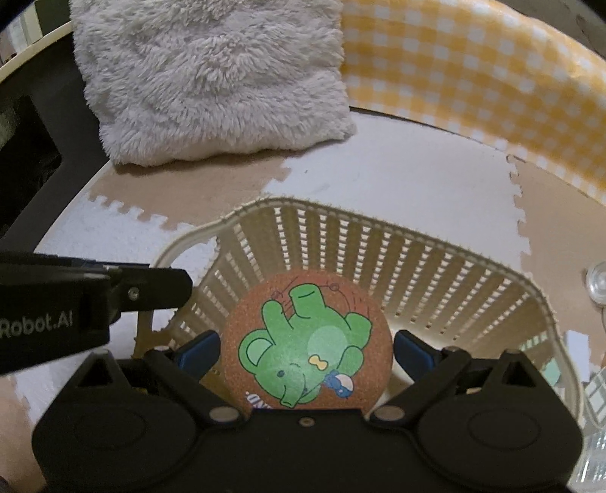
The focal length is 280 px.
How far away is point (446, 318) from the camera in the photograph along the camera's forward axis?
0.571 ft

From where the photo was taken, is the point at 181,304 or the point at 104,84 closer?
the point at 181,304

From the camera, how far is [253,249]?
0.176m

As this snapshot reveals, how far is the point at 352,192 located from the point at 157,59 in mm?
262

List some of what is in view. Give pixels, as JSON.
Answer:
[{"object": "round cork coaster", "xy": [307, 341]}]

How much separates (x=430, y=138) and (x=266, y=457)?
40.6 centimetres

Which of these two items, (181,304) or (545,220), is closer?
(181,304)

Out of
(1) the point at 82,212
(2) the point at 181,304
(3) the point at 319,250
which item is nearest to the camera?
(2) the point at 181,304

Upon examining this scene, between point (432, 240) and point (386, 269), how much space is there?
0.130 ft

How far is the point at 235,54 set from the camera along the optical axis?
0.220 metres

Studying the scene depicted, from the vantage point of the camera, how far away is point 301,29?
21.5 centimetres

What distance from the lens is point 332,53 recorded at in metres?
0.258

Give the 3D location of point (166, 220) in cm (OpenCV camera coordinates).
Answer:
(-15.8, -4.7, 28.3)

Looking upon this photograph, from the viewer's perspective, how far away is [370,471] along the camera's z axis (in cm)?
3.9

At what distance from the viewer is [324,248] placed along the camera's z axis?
176mm

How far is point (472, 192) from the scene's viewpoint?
283mm

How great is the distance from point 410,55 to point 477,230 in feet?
0.779

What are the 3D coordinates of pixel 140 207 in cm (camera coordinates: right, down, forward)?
(-20.8, -6.9, 29.9)
